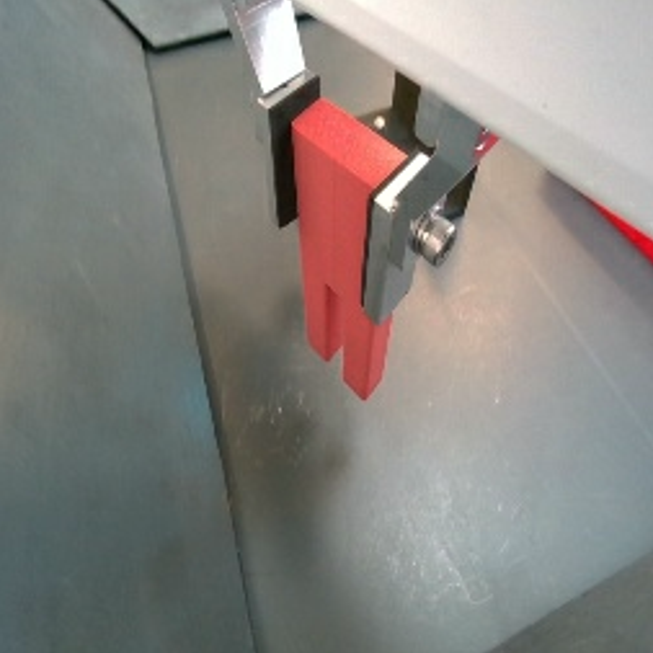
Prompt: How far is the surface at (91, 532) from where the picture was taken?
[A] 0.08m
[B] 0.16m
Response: [B]

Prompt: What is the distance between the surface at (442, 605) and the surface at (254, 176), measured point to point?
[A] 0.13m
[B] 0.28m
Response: [B]

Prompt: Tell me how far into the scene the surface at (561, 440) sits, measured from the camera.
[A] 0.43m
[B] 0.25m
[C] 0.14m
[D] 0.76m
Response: [B]

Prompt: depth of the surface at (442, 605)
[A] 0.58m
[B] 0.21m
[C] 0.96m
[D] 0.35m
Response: [B]

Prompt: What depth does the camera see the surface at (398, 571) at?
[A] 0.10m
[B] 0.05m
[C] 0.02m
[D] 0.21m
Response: [D]

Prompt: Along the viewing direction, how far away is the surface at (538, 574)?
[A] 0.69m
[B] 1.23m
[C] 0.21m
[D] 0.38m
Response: [C]

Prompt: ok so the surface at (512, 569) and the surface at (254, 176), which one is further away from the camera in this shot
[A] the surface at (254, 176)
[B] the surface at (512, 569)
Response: [A]

